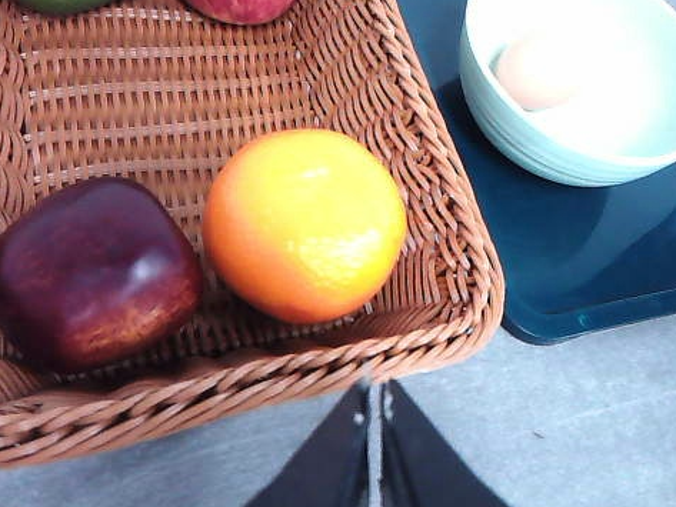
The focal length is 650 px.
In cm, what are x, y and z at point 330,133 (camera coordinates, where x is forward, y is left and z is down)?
(25.1, 0.3, -4.7)

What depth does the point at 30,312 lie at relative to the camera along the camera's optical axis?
0.205 meters

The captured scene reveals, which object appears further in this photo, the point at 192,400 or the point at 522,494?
the point at 522,494

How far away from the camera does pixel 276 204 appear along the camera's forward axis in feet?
0.753

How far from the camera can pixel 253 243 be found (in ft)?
0.749

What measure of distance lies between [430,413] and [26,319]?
16.1 cm

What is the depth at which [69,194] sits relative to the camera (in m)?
0.218

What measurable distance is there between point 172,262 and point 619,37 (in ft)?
0.959

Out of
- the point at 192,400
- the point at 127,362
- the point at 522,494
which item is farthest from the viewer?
the point at 522,494

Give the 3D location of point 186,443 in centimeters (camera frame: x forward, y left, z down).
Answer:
(25.3, 5.7, 7.2)

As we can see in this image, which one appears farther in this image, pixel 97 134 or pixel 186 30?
pixel 186 30

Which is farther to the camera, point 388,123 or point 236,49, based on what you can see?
point 236,49

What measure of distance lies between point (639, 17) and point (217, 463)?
1.052 feet

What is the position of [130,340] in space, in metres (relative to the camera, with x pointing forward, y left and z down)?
(0.215, 0.066, 0.028)

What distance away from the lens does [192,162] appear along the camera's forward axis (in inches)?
11.70

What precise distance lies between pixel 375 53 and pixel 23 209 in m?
0.160

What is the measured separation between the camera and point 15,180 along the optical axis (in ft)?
0.872

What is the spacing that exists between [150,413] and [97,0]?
0.205m

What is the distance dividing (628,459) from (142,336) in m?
0.218

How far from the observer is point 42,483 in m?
0.238

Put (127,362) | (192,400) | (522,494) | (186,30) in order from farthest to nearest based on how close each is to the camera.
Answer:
(186,30), (522,494), (127,362), (192,400)

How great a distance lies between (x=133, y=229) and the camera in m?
0.213

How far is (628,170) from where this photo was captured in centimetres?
29.4
